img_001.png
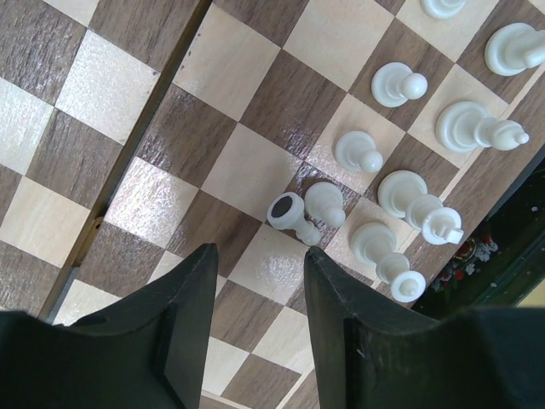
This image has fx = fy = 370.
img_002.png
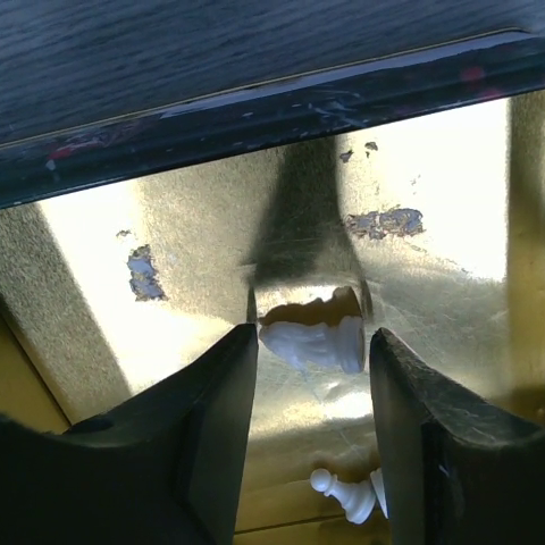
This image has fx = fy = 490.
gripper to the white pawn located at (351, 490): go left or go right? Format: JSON {"value": "right"}
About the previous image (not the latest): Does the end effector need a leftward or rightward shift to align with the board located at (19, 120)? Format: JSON {"value": "left"}
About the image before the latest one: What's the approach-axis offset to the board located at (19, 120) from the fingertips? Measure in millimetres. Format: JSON {"value_mm": 30}
